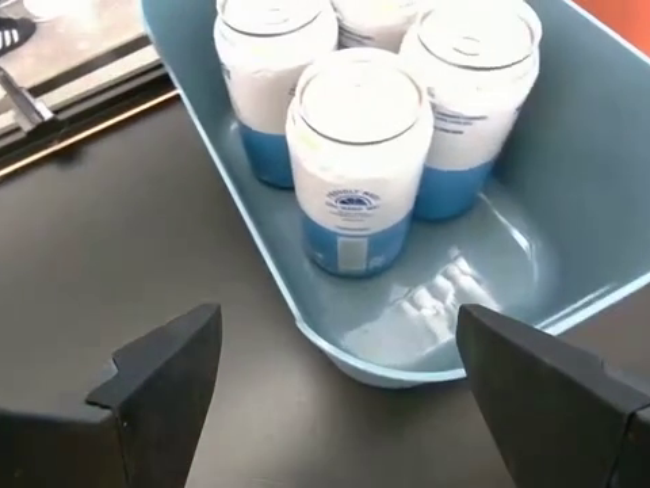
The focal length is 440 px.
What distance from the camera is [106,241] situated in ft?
0.987

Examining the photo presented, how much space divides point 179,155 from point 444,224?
0.204 metres

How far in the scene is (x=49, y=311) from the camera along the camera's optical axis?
277mm

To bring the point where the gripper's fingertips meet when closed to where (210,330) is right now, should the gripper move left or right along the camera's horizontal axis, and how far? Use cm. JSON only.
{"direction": "left", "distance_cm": 2.9}

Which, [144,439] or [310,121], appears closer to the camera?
[144,439]

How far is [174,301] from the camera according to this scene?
27.9cm

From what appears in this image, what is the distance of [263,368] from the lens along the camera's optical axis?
10.16 inches

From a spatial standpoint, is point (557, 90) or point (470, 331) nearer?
point (470, 331)

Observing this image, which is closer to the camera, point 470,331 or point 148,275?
point 470,331

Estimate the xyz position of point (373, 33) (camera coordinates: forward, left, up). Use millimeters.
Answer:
(228, -24, 108)

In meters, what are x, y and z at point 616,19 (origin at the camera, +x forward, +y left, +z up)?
(0.332, -0.213, 0.164)

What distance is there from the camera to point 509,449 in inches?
3.38

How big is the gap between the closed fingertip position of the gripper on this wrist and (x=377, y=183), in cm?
9.1

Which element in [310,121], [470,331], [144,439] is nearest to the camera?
[144,439]

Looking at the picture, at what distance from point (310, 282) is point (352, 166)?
0.115 metres

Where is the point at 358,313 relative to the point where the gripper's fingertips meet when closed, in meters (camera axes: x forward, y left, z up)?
(0.158, -0.016, -0.022)

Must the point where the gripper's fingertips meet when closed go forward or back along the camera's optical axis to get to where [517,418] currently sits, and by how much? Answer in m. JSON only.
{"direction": "back", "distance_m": 0.027}

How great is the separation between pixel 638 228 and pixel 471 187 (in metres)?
0.083

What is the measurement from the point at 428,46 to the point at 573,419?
0.170m

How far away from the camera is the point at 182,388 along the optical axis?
79 millimetres

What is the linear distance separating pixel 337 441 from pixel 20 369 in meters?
0.199

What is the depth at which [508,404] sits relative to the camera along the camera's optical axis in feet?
0.282

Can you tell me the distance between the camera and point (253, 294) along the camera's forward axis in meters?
0.279

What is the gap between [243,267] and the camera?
0.947 ft

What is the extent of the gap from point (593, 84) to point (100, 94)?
0.337m

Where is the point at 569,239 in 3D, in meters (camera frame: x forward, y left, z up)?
(0.263, -0.142, 0.003)

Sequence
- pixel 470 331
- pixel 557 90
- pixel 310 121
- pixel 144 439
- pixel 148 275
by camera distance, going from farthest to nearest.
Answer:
pixel 148 275 → pixel 557 90 → pixel 310 121 → pixel 470 331 → pixel 144 439
